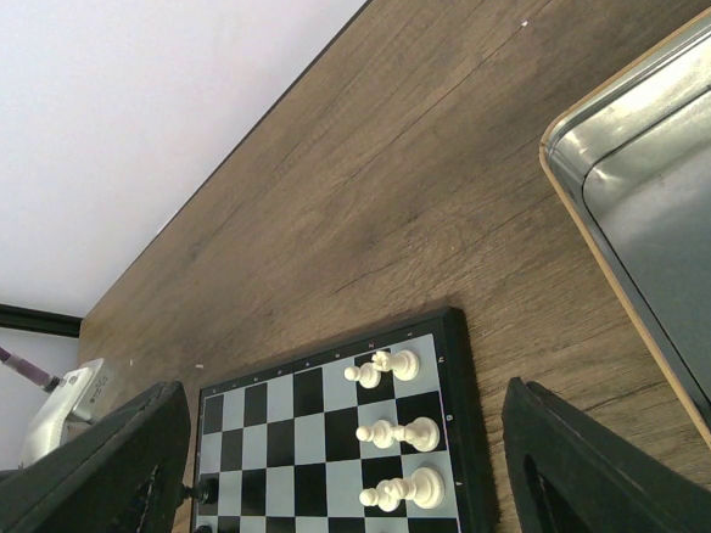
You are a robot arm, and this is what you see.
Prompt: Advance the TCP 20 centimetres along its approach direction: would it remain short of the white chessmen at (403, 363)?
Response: no

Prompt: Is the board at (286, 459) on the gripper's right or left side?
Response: left

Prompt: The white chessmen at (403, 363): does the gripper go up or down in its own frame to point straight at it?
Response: down

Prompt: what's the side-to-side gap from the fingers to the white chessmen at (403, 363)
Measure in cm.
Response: right: 3.5 centimetres

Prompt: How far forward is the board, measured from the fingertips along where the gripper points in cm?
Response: 16.8 centimetres

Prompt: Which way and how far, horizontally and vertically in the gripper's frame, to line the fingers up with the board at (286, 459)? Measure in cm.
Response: left: 4.0 centimetres and down: 21.4 centimetres

